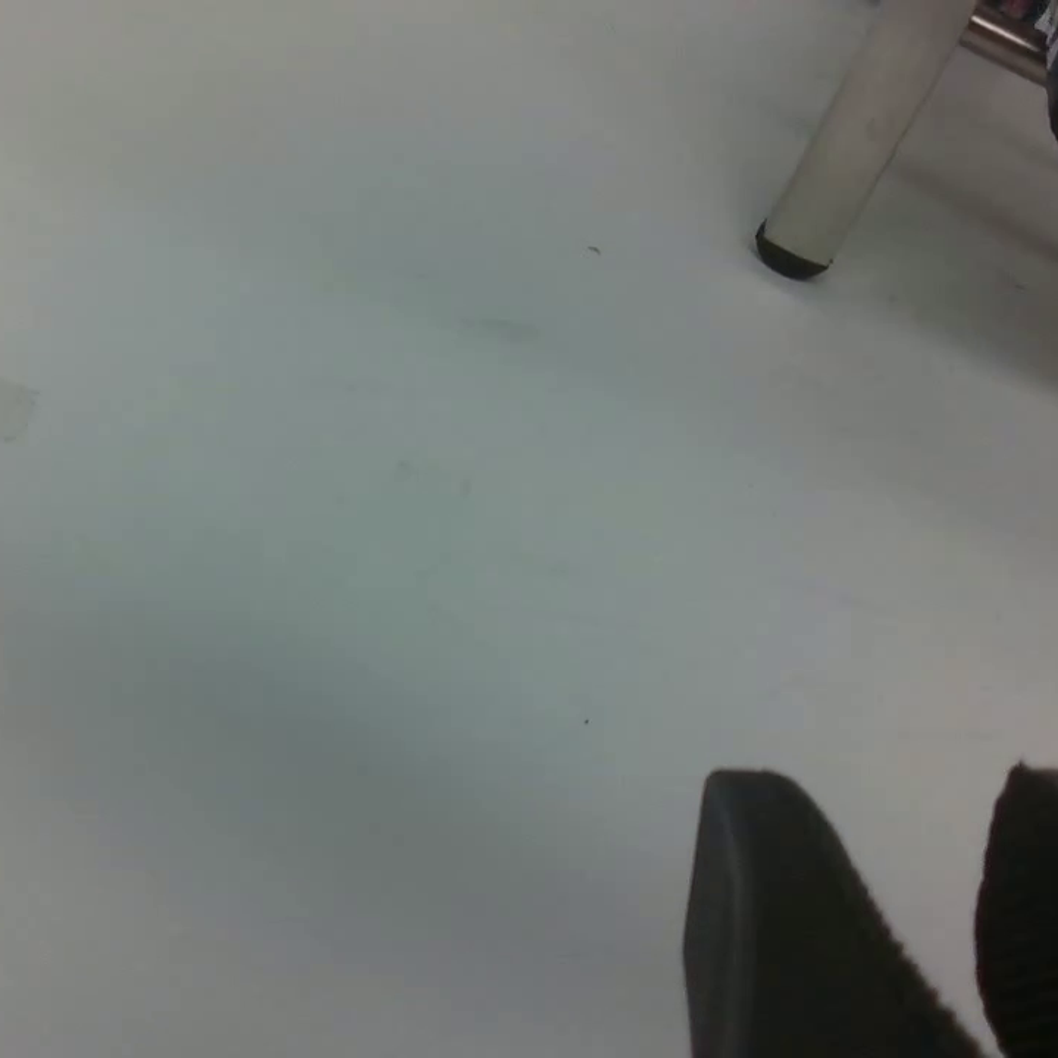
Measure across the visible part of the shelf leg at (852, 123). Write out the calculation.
Real span ≈ 2.2 cm
Edges: (826, 109), (899, 148)
Span in pixels = sqrt((899 - 826)^2 + (148 - 109)^2) = 83 px
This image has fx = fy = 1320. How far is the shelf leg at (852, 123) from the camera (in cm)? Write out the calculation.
Depth = focal length * real span / span in pixels = 1320 * 2.2 / 83 = 35.0 cm
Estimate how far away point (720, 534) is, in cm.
31.0
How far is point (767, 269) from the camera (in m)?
0.391
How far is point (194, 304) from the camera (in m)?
0.312
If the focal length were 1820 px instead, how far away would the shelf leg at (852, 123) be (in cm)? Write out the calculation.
Depth = focal length * real span / span in pixels = 1820 * 2.2 / 83 = 48.2 cm
